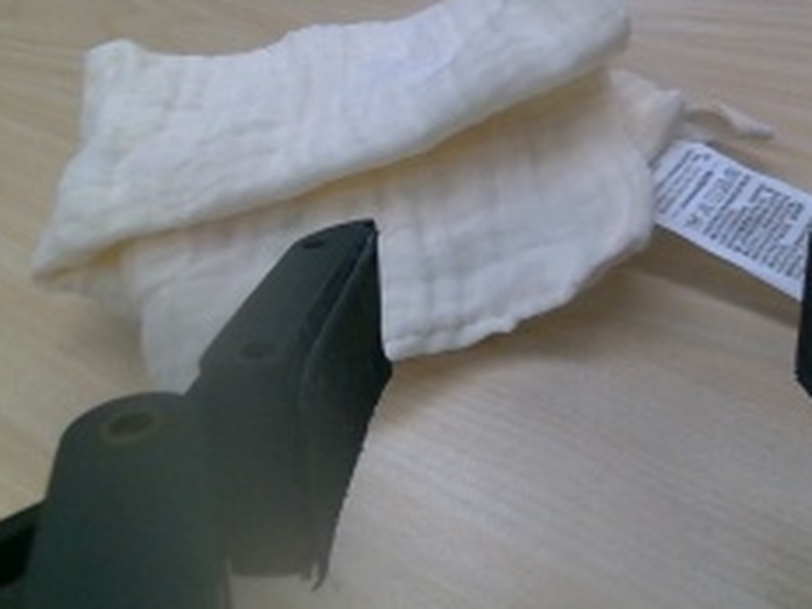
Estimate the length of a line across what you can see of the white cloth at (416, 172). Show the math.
Physical size ≈ 15.5 cm
Opposite edges: (45, 237), (672, 128)
Size in the image = sqrt((672 - 45)^2 + (237 - 128)^2) = 636 px
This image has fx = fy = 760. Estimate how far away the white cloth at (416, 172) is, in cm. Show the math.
Distance = focal length * physical size / size in the image = 760 * 15.5 / 636 = 18.5 cm
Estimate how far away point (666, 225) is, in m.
0.176
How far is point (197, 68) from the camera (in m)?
0.210
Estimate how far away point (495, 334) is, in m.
0.175
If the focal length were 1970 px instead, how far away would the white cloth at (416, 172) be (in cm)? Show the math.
Distance = focal length * physical size / size in the image = 1970 * 15.5 / 636 = 48.0 cm
